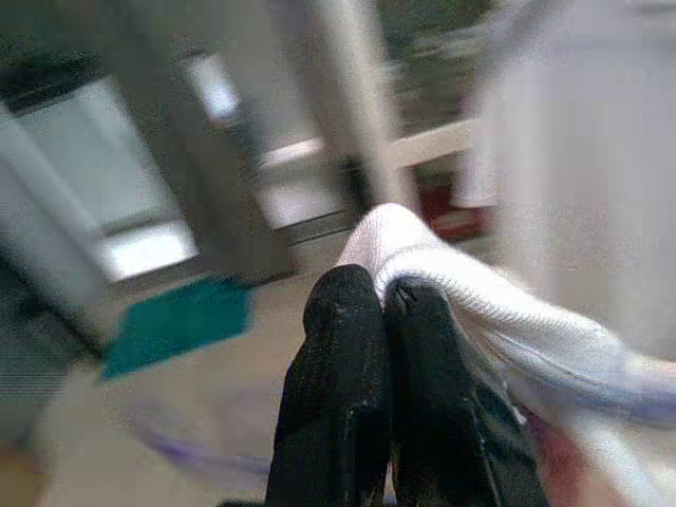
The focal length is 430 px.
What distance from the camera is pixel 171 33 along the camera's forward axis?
91.3cm

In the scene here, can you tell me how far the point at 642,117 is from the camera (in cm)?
36.6

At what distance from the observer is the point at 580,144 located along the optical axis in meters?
0.41

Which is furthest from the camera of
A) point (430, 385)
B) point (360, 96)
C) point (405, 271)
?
point (360, 96)

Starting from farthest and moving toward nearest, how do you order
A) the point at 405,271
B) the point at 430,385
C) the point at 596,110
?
the point at 596,110 > the point at 405,271 > the point at 430,385

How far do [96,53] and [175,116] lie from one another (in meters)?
0.20

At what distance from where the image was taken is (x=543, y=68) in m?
0.39

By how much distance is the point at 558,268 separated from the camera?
515mm

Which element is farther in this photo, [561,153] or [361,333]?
[561,153]

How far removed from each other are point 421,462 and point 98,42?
112.0cm

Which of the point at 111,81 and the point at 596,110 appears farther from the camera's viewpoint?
the point at 111,81

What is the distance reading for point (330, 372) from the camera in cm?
6.3

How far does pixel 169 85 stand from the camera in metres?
0.95

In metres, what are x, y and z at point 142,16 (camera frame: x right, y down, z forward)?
(-0.419, -0.503, 0.896)

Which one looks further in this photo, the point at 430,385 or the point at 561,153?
the point at 561,153

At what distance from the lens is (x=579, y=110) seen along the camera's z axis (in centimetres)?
39.5

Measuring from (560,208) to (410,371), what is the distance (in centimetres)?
46.8

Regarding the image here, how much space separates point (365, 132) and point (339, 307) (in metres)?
0.81

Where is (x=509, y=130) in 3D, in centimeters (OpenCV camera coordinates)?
(17.8, -12.8, 44.2)

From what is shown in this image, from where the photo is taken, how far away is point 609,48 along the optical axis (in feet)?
1.16

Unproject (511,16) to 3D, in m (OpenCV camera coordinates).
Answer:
(0.159, -0.218, 0.387)

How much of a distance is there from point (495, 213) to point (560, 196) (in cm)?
7.3
